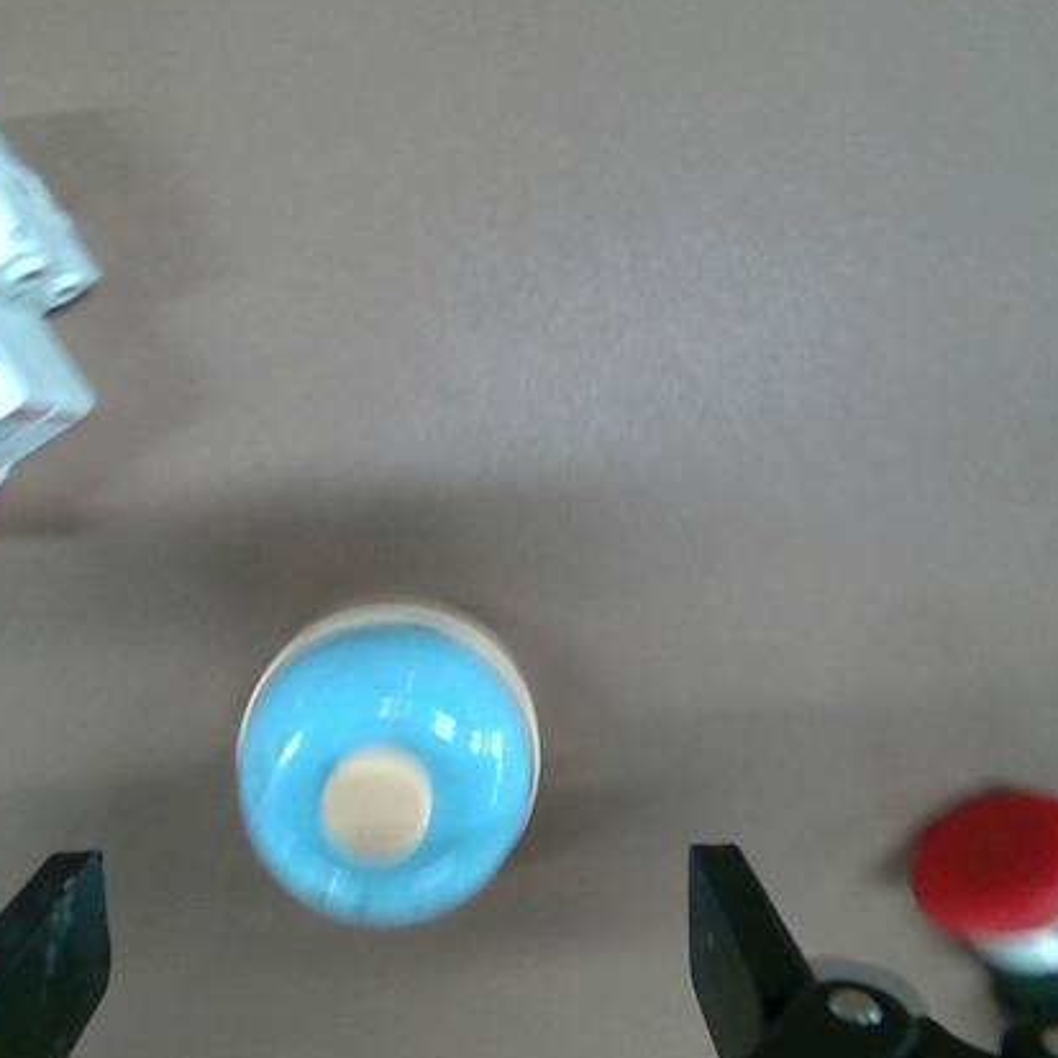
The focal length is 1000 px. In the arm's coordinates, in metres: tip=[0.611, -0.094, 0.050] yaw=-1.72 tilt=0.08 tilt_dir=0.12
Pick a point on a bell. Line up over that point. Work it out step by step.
Bell: pixel (385, 767)
Spot straight below the gripper: (404, 823)
Offset right in the picture ≈ -0.004 m
Offset up in the picture ≈ 0.011 m
Picture right, in the arm's axes = (cos(yaw), sin(yaw)) = (cos(-1.72), sin(-1.72)) = (-0.149, -0.989)
Picture up, in the arm's axes = (-sin(yaw), cos(yaw)) = (0.989, -0.149)
Move = offset right * picture right + offset up * picture up = -0.004 * (-0.149, -0.989) + 0.011 * (0.989, -0.149) = (0.011, 0.002) m
Target = tip + move = (0.611, -0.094) + (0.011, 0.002) = (0.622, -0.092) m
Length of the move = sqrt(0.011^2 + 0.002^2) = 0.011 m
Lined up already (within 0.02 m)? 0.011 < 0.02, so yes
